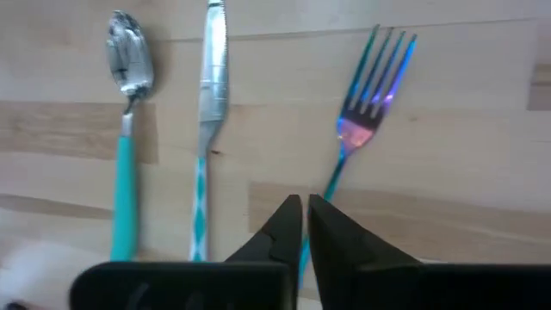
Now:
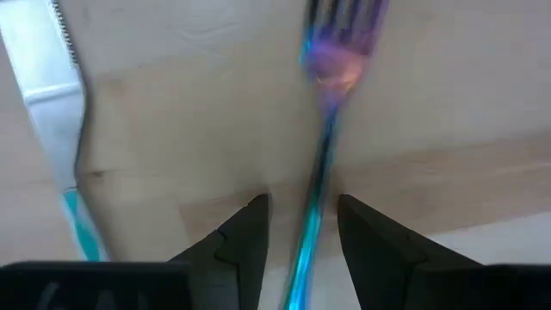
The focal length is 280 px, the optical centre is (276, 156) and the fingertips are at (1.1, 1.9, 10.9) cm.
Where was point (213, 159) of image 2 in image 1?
[276, 163]
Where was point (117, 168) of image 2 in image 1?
[228, 153]
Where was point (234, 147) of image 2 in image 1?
[288, 160]
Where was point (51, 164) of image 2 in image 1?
[197, 141]
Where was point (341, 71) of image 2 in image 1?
[354, 135]
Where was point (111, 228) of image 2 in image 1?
[213, 184]
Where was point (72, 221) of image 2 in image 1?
[197, 174]
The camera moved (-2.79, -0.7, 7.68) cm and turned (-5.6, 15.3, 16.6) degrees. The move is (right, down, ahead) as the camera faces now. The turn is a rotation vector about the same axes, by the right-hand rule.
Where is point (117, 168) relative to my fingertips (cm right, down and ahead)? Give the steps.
In image 1: (228, 153)
Lens distortion: small
Without the rotation = (228, 153) rotated by (5.6, -15.3, -16.6) degrees = (143, 151)
Disparity in x = 143 − 117 = 26 px
Pixels from centre = 143 − 276 = -133 px
Depth = (focal length × move right − pixels from centre × move ahead) ÷ disparity = (280 × (-2.79) − (-133) × 7.68) ÷ 26 = (-781.2 − (-1021.44)) ÷ 26 = 240.24 ÷ 26 = 9.2 cm
Right of the camera = (x − centre x) × depth ÷ focal length = (117 − 276) × 9.2 ÷ 280 = -5.2 cm
Down from the camera = (y − centre y) × depth ÷ focal length = (168 − 156) × 9.2 ÷ 280 = 0.4 cm
Offset = (right, down, depth) − fingertips = (-5.2, 0.4, 9.2) − (1.1, 1.9, 10.9) = (-6.3, -1.5, -1.7) cm
Between the fingers? no
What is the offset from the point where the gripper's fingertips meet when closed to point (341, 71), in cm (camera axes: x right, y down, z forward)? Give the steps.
In image 1: (354, 135)
Lens distortion: small
Without the rotation = (354, 135) rotated by (5.6, -15.3, -16.6) degrees = (266, 98)
Disparity in x = 266 − 341 = -75 px
Pixels from centre = 266 − 276 = -10 px
Depth = (focal length × move right − pixels from centre × move ahead) ÷ disparity = (280 × (-2.79) − (-10) × 7.68) ÷ (-75) = (-781.2 − (-76.8)) ÷ (-75) = -704.4 ÷ (-75) = 9.4 cm
Right of the camera = (x − centre x) × depth ÷ focal length = (341 − 276) × 9.4 ÷ 280 = 2.2 cm
Down from the camera = (y − centre y) × depth ÷ focal length = (71 − 156) × 9.4 ÷ 280 = -2.9 cm
Offset = (right, down, depth) − fingertips = (2.2, -2.9, 9.4) − (1.1, 1.9, 10.9) = (1.1, -4.8, -1.5) cm
Between the fingers? no
